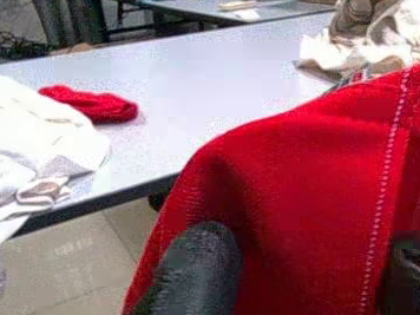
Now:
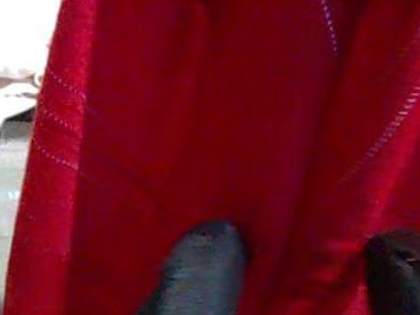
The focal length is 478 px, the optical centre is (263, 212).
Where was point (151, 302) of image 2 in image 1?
on the gripper
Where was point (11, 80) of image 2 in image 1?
out of view
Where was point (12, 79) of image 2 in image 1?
out of view
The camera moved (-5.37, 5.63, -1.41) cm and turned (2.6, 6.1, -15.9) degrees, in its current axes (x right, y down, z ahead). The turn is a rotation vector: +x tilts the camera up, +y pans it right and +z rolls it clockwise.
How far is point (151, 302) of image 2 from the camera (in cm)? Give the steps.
Same point in image 1: it moves with the camera, so can't triangulate
Depth by eye ≈ 6.7 cm
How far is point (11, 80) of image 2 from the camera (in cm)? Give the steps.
Same point in image 1: out of view, so can't triangulate
Depth by eye ≈ 40.7 cm
